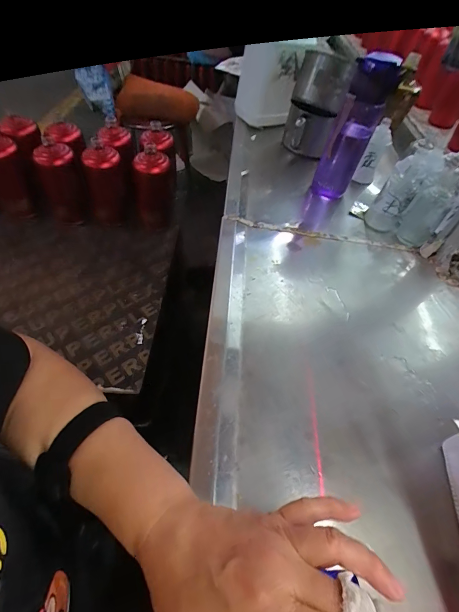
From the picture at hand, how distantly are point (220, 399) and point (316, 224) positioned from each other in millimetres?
453

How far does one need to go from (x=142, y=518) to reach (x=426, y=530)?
0.291m

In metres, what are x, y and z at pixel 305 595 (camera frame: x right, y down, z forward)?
(0.042, 0.159, 0.171)

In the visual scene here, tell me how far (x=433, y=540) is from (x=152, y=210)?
73.8cm

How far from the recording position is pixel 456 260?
523 millimetres

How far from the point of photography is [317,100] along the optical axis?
0.657 meters

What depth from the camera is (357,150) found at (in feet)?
1.842

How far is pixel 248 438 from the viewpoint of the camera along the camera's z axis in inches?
12.48

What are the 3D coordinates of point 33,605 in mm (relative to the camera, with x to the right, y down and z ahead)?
(-115, 175, 183)

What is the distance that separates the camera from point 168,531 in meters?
0.197

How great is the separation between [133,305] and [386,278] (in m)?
0.503

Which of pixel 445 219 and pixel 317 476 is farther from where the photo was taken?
pixel 445 219

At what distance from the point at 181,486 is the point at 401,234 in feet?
1.859

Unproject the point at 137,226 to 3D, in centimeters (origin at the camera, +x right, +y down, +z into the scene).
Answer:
(-22.6, -19.4, 76.4)

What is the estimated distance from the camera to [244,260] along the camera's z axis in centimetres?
47.7

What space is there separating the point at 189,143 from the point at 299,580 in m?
1.631

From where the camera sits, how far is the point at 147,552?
19.2cm

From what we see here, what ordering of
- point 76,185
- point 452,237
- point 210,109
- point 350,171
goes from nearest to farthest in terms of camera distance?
point 452,237 < point 350,171 < point 76,185 < point 210,109

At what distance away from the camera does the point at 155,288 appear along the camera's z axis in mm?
644

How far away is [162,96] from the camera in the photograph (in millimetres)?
947

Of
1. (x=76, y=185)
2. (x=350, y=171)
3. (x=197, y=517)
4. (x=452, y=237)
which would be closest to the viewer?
(x=197, y=517)

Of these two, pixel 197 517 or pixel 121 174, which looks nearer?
pixel 197 517

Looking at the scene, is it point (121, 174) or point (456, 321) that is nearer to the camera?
point (456, 321)
